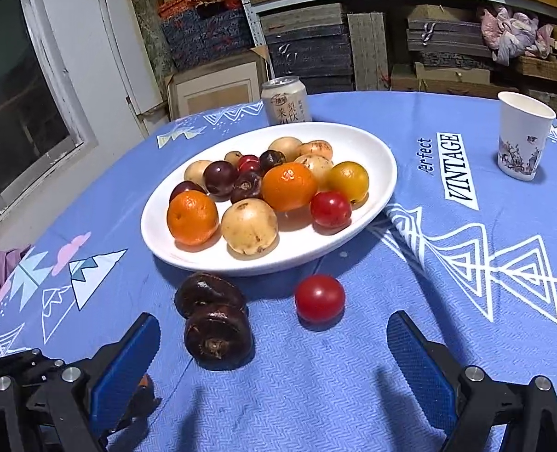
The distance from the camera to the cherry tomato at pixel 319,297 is 6.4 inches.
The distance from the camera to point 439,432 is 3.9 inches.
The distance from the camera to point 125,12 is 42.0 inches.
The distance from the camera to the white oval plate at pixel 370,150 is 11.0 inches.
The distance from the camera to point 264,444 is 4.7 inches.
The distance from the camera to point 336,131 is 12.8 inches.
